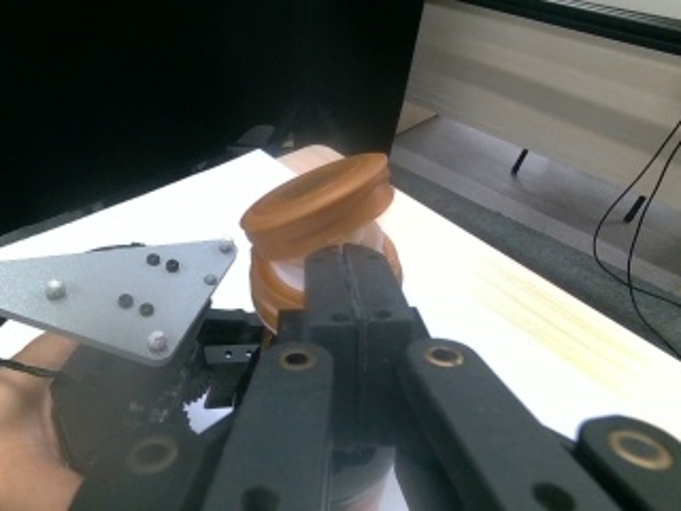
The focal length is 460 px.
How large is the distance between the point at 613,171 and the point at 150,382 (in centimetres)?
150.3

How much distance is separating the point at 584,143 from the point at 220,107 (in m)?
1.036

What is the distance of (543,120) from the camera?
4.696 feet

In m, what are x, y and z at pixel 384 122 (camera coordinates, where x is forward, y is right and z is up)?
(1.354, 0.122, 0.385)

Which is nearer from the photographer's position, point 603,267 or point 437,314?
point 437,314

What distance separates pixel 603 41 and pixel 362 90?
0.618 meters

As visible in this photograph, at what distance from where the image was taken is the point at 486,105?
60.22 inches

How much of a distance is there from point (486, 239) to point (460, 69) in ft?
1.830

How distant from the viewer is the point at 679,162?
1259 millimetres

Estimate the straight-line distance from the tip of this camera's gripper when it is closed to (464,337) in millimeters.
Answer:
306

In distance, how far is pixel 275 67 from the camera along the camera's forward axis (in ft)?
3.330

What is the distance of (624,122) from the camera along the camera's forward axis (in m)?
1.292

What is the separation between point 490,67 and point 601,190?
0.676 m

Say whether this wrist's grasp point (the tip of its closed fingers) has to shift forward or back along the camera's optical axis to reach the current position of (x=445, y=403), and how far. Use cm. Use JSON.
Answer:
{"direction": "back", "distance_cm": 5.1}

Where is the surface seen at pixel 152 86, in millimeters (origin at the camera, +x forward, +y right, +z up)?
(851, -360, 323)

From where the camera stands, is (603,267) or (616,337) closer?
(616,337)

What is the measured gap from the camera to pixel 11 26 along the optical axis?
0.646m

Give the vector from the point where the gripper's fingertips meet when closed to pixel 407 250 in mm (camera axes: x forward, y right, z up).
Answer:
(396, 72, 12)

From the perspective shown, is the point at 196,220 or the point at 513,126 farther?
the point at 513,126

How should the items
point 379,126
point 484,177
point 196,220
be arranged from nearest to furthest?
point 196,220 → point 379,126 → point 484,177

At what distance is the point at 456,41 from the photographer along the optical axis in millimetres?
1487

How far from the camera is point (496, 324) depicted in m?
0.408

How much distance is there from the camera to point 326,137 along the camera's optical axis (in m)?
1.243

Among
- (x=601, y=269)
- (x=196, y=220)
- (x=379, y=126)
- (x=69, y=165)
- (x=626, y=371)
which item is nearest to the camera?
(x=626, y=371)

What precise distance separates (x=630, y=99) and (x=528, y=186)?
1.795 ft

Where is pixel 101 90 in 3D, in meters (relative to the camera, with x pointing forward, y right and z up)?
(0.791, -0.430, 0.297)

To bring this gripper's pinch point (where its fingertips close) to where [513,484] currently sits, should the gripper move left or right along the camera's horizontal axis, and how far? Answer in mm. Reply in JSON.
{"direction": "right", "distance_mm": 19}
